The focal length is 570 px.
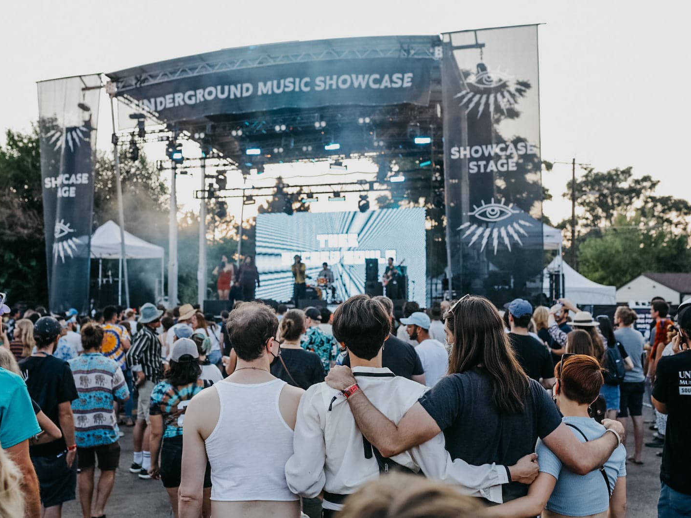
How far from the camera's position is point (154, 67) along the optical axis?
13.1 metres

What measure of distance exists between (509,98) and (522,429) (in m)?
9.67

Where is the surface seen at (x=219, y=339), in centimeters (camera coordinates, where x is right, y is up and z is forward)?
(-194, -124, 883)

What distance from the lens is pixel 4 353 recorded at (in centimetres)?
333

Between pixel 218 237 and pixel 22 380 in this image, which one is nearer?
pixel 22 380

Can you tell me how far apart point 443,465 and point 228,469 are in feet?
2.78

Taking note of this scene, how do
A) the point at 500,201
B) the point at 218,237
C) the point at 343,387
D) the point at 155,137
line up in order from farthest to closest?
the point at 218,237 > the point at 155,137 > the point at 500,201 > the point at 343,387

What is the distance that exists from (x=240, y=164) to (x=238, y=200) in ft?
5.24

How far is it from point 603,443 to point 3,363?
10.4 feet

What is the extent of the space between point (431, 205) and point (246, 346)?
16.7 meters

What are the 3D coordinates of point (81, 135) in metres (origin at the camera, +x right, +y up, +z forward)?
(-5.88, 2.76, 12.65)

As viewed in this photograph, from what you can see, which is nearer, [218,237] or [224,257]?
[224,257]

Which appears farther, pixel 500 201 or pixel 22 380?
pixel 500 201

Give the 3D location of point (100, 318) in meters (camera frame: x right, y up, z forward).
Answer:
(-4.59, -1.11, 10.63)

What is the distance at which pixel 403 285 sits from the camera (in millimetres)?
15296

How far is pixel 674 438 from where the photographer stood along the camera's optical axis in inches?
116

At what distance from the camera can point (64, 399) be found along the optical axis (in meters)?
3.66

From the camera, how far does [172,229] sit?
1582 cm

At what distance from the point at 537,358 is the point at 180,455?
8.81 feet

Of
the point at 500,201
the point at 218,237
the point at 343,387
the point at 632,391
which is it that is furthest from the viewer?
the point at 218,237

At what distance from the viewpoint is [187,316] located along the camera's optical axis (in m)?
7.11

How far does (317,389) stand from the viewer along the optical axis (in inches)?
79.7

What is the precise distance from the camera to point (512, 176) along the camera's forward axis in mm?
10604
